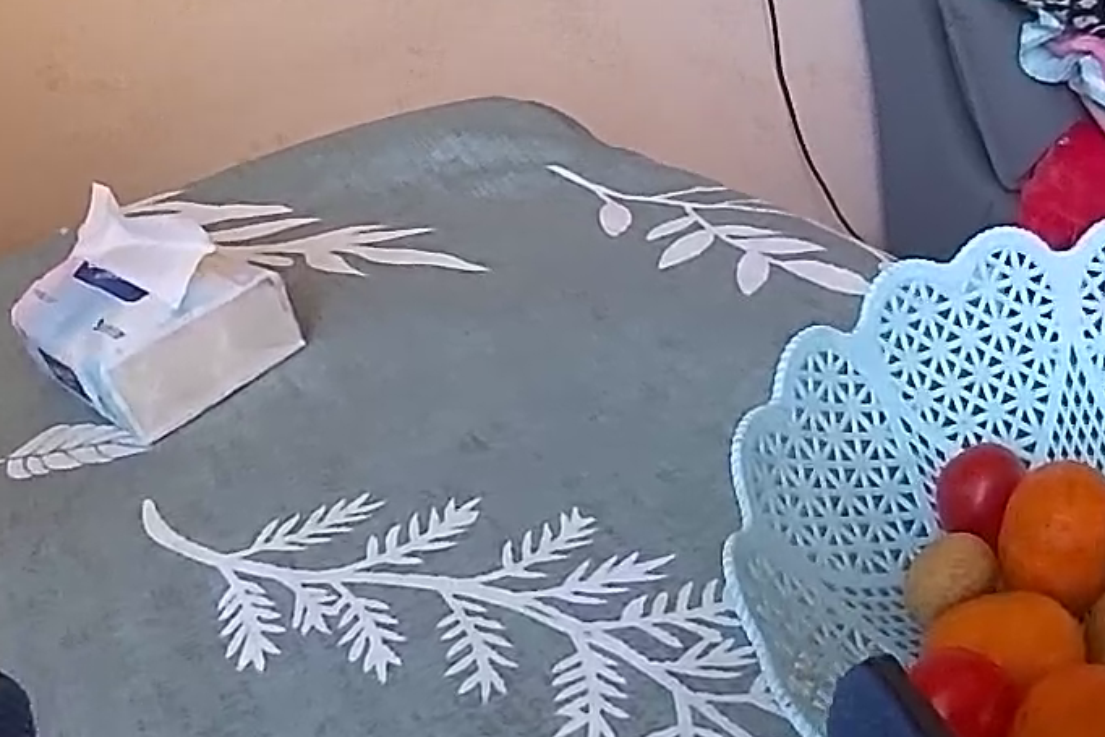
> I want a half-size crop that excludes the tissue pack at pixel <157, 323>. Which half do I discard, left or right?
left
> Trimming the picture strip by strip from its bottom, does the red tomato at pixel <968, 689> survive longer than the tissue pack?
no
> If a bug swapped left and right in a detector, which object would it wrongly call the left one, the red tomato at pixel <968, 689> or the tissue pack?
the red tomato
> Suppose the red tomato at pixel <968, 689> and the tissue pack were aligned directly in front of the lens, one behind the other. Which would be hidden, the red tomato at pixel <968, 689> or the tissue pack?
the tissue pack
